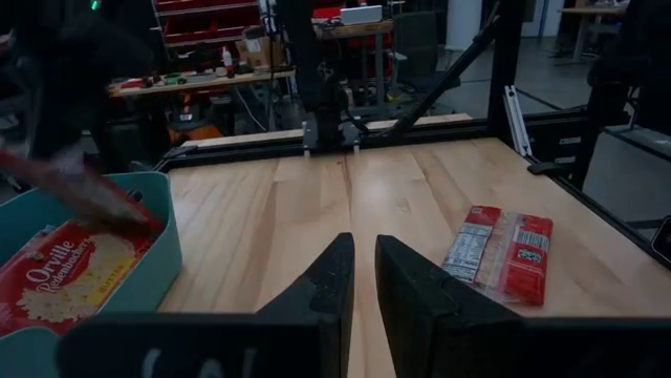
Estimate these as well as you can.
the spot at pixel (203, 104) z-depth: 3.2 m
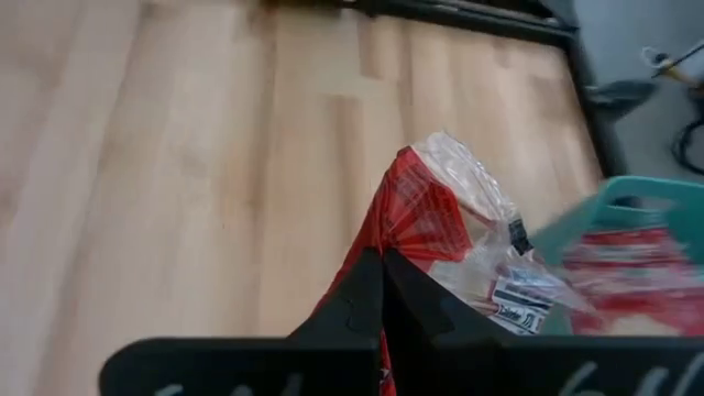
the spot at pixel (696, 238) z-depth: 0.3 m
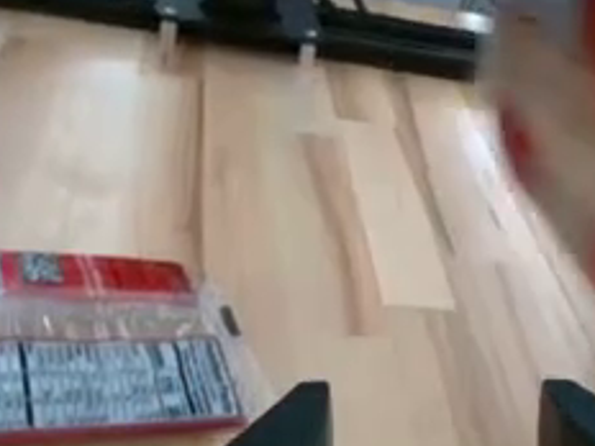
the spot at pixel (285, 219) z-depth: 0.5 m
